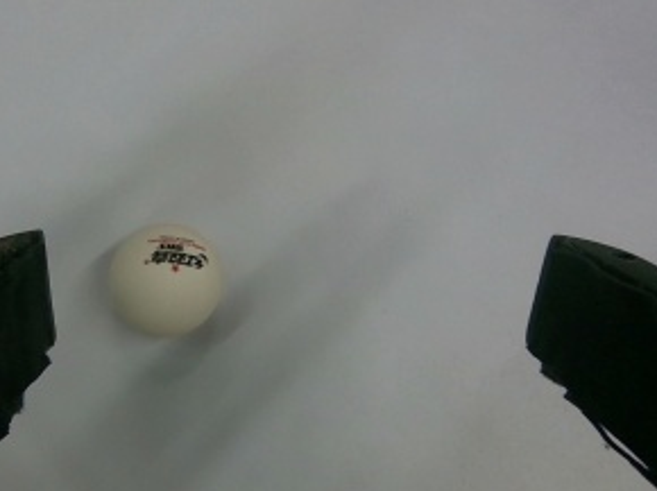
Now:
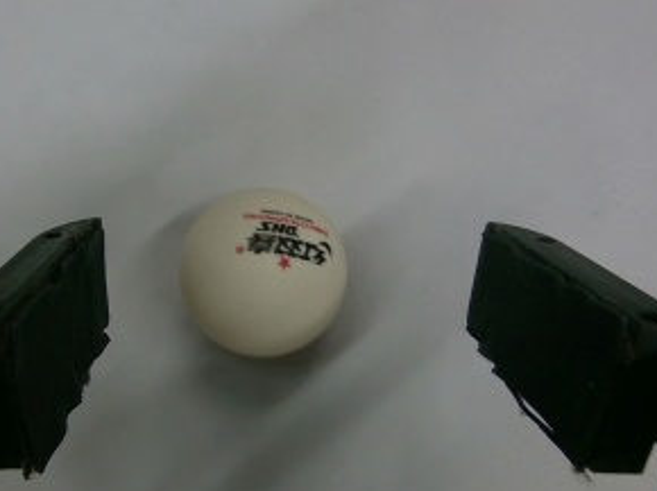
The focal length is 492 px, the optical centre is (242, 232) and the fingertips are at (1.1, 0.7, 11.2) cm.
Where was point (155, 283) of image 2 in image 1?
[93, 298]
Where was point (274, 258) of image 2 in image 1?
[168, 266]
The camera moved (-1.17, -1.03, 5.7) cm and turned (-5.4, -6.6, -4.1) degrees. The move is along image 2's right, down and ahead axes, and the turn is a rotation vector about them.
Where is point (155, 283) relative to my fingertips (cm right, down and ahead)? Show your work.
In image 1: (93, 298)
Lens distortion: small
With the camera's turn undone = (93, 298) rotated by (5.4, 6.6, 4.1) degrees = (151, 242)
Parallax in y = 242 − 283 = -41 px
Pixels from centre = 242 − 232 = 10 px
Depth = (focal length × move down − pixels from centre × move ahead) / parallax = (492 × (-1.03) − 10 × 5.7) / (-41) = (-506.76 − 57) / (-41) = -563.76 / (-41) = 13.8 cm
Right of the camera = (x − centre x) × depth / focal length = (155 − 242) × 13.8 / 492 = -2.4 cm
Down from the camera = (y − centre y) × depth / focal length = (283 − 232) × 13.8 / 492 = 1.4 cm
From the fingertips = (right, down, depth) − fingertips = (-2.4, 1.4, 13.8) − (1.1, 0.7, 11.2) = (-3.5, 0.7, 2.6) cm
Would the fingertips close on that exact spot? no
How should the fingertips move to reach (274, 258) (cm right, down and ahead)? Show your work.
In image 1: (168, 266)
Lens distortion: small
With the camera's turn undone = (168, 266) rotated by (5.4, 6.6, 4.1) degrees = (225, 216)
Parallax in x = 225 − 274 = -49 px
Pixels from centre = 225 − 242 = -17 px
Depth = (focal length × move right − pixels from centre × move ahead) / parallax = (492 × (-1.17) − (-17) × 5.7) / (-49) = (-575.64 − (-96.9)) / (-49) = -478.74 / (-49) = 9.8 cm
Right of the camera = (x − centre x) × depth / focal length = (274 − 242) × 9.8 / 492 = 0.6 cm
Down from the camera = (y − centre y) × depth / focal length = (258 − 232) × 9.8 / 492 = 0.5 cm
From the fingertips = (right, down, depth) − fingertips = (0.6, 0.5, 9.8) − (1.1, 0.7, 11.2) = (-0.5, -0.2, -1.4) cm
Would the fingertips close on that exact spot? yes
